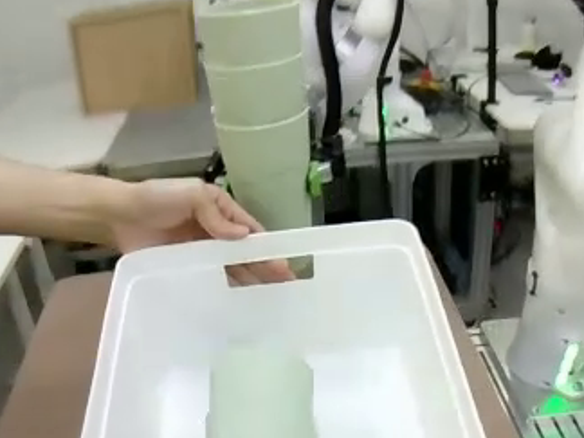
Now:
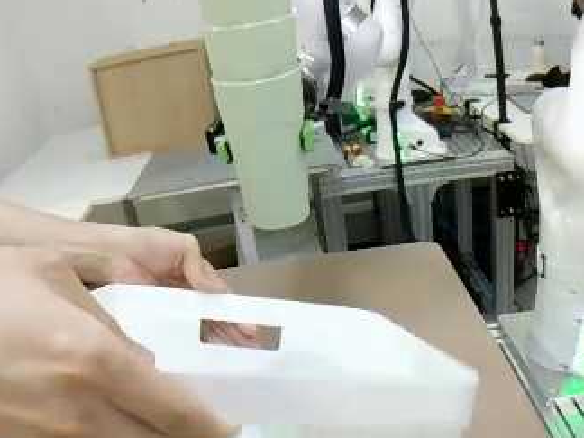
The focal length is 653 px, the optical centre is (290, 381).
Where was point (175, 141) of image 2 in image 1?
[151, 101]
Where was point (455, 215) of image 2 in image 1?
[433, 189]
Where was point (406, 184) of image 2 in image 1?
[388, 163]
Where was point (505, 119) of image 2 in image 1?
[493, 100]
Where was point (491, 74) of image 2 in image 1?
[480, 49]
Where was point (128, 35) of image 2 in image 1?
out of view
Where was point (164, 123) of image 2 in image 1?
[143, 84]
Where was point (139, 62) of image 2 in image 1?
[120, 20]
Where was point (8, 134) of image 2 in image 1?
out of view
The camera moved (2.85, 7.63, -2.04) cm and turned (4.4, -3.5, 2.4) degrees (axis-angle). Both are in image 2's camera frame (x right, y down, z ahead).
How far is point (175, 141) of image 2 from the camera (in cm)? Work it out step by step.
Same point in image 1: (151, 101)
Lens distortion: too large to triangulate
Estimated depth ≈ 219.3 cm
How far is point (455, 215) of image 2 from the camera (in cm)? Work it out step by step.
Same point in image 1: (433, 189)
Lens distortion: too large to triangulate
Estimated depth ≈ 239.5 cm
